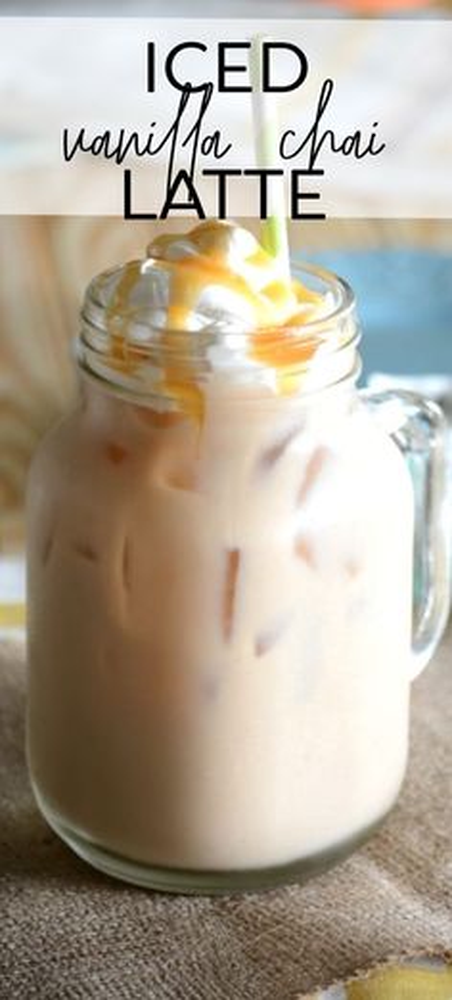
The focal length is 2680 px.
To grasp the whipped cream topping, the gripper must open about 5.2 centimetres.
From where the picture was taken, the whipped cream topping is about 57.6 centimetres away.
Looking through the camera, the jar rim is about 57.0 centimetres away.
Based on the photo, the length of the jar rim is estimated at 6.1 centimetres.
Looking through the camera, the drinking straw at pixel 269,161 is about 58.8 centimetres away.
